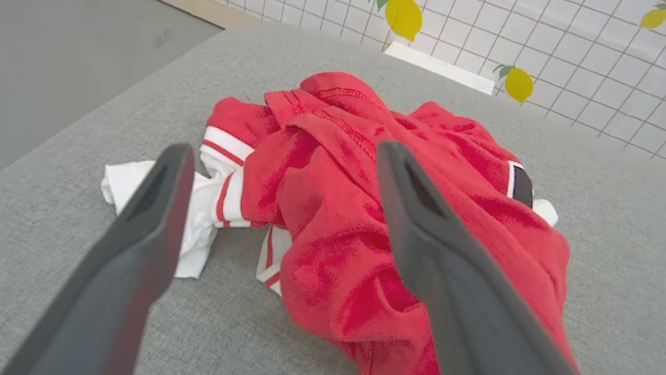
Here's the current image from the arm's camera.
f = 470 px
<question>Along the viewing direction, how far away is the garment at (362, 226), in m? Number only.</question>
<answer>0.187</answer>
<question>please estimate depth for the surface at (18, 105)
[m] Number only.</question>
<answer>0.797</answer>
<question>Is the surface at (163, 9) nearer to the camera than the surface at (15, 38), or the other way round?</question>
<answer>surface at (15, 38)</answer>
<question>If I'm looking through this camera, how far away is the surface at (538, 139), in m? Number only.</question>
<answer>0.416</answer>
